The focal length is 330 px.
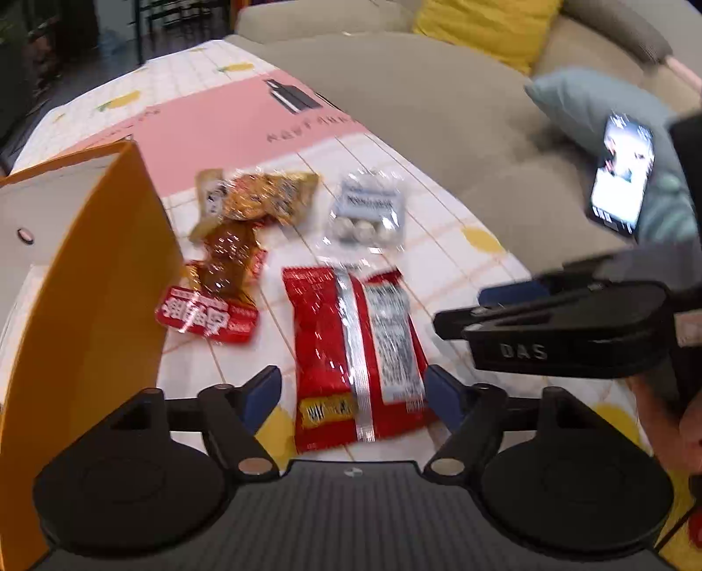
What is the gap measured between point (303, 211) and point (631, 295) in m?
0.245

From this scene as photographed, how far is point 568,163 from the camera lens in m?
0.390

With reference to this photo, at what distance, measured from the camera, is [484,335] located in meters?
0.122

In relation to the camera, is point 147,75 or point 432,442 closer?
point 432,442

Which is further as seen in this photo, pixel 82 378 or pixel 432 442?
pixel 432 442

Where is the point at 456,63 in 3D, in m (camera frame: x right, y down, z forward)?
(0.243, -0.540, 0.600)

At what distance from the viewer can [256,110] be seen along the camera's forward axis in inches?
15.44

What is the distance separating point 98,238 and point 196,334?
0.101 meters

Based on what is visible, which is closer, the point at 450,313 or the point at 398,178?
the point at 450,313

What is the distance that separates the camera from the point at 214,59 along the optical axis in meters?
0.568

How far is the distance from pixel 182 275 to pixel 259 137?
0.729ft

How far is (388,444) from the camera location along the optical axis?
0.180 m

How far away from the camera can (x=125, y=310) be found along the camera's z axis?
0.153 m

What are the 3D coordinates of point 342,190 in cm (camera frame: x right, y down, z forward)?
(-0.8, -8.9, 27.4)

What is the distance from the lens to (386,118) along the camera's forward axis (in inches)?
16.11

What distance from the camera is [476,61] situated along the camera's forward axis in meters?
0.633

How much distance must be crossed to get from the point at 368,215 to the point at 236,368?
15.4cm
